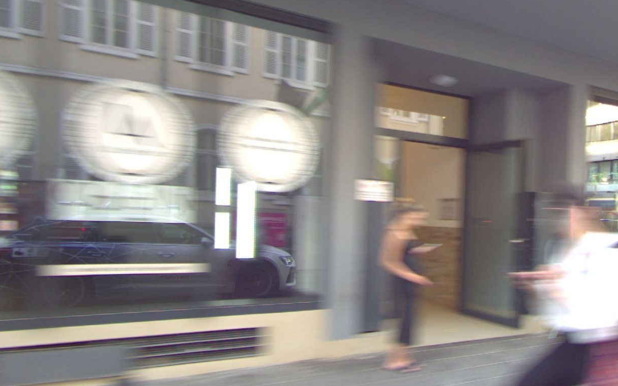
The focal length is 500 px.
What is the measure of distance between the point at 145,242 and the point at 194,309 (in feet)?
5.44

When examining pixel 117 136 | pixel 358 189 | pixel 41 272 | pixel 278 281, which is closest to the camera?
pixel 41 272

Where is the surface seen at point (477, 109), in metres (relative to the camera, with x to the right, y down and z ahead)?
(2.43, -1.15, 6.98)

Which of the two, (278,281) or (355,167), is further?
(355,167)

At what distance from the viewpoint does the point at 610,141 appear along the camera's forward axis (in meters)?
38.0

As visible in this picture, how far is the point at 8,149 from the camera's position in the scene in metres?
3.92

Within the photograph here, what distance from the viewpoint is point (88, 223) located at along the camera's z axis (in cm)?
412

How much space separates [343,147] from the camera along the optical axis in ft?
16.0

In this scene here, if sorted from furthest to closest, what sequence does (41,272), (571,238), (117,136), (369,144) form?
(369,144)
(117,136)
(41,272)
(571,238)

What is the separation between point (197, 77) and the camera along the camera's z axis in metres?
4.38

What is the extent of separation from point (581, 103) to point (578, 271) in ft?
16.1

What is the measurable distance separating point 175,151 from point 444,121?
15.4 feet

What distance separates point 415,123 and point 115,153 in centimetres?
552

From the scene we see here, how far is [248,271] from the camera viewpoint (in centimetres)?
730

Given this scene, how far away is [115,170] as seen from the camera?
4172 mm

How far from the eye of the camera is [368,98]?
18.4 ft

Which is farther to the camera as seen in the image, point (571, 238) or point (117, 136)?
point (117, 136)

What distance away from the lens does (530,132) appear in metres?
6.61

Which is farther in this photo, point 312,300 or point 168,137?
point 312,300

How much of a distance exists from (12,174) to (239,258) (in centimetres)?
405

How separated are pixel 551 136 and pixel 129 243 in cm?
799

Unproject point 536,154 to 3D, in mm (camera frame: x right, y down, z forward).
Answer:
(3148, -520, 6570)

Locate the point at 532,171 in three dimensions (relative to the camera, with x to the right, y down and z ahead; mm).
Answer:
(3115, -296, 6635)
